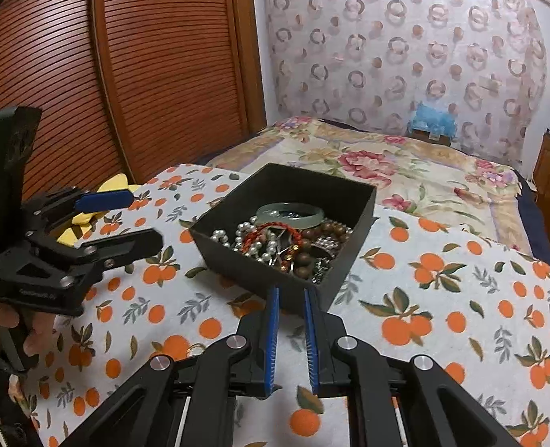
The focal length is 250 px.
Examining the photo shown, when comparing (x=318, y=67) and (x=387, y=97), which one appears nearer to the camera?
(x=387, y=97)

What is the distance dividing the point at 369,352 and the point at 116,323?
0.247 m

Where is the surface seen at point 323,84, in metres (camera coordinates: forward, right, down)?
(1.828, 0.391, -1.187)

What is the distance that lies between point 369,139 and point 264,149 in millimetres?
556

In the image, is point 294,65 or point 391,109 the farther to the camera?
point 294,65

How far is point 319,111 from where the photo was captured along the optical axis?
2012 mm

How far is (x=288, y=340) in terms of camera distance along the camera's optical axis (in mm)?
178

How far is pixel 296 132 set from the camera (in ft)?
4.154

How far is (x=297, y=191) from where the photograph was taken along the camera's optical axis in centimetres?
27.7

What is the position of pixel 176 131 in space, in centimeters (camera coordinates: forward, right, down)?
(95.6, -42.7, -39.8)

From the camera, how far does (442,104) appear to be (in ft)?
4.569

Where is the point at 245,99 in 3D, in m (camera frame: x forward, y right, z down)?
(1.243, -0.170, -0.686)

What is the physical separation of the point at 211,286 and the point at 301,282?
0.365 feet

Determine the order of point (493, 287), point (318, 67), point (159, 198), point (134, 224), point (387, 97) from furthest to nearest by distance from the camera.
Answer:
point (318, 67) → point (387, 97) → point (159, 198) → point (134, 224) → point (493, 287)

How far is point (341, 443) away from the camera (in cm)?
10.9

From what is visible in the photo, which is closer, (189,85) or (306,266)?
(306,266)

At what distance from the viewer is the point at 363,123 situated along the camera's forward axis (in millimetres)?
1864

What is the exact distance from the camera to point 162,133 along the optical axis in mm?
892

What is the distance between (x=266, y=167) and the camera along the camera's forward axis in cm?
27.7

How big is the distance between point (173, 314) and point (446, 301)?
25.3 centimetres

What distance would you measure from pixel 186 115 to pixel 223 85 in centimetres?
27.5

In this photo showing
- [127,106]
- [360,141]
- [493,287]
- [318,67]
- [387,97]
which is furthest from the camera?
[318,67]

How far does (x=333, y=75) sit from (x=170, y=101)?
56.75 inches
